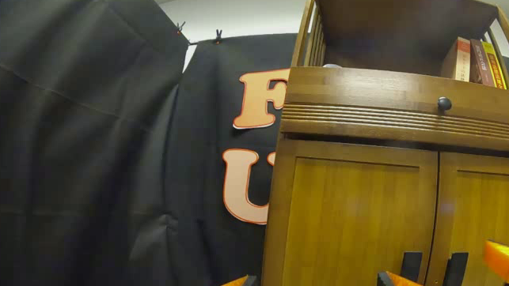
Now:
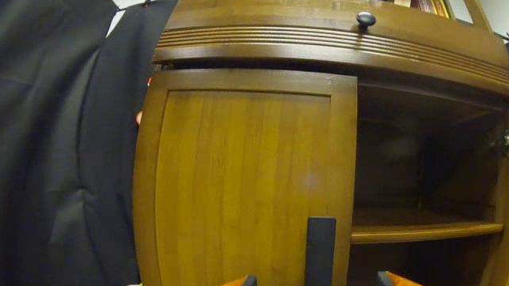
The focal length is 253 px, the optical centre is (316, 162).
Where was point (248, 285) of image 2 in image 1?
on the gripper
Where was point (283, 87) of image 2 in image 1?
[385, 160]
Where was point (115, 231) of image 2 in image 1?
[193, 252]
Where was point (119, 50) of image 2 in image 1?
[198, 86]
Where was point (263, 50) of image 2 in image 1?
[368, 130]
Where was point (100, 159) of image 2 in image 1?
[184, 188]
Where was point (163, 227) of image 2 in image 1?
[290, 259]
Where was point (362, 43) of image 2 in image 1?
[440, 123]
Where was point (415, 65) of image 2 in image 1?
[480, 140]
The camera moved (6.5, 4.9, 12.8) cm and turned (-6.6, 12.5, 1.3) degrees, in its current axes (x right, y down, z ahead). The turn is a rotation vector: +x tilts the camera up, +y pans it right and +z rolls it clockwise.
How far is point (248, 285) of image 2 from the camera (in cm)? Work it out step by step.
In image 1: it moves with the camera, so can't triangulate
Depth ≈ 13.3 cm
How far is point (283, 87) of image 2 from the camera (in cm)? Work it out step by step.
In image 1: (385, 160)
Lens distortion: too large to triangulate
Depth ≈ 29.0 cm
